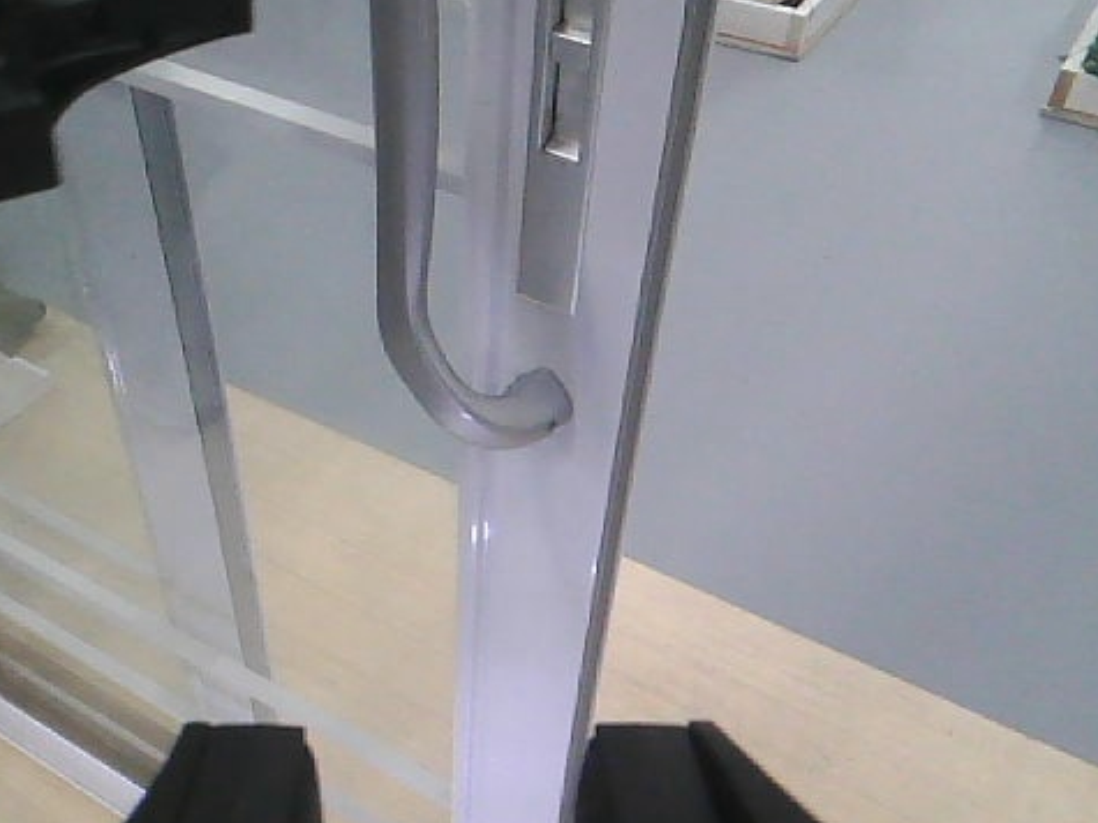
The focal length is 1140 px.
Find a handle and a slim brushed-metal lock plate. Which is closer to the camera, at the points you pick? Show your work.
Handle: pixel (512, 419), depth ≈ 48.3 cm
Slim brushed-metal lock plate: pixel (569, 26), depth ≈ 38.5 cm
Comparison: 38.5 < 48.3
Closer: slim brushed-metal lock plate
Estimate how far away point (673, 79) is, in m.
0.379
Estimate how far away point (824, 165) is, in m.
2.414
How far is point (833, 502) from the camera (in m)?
1.675
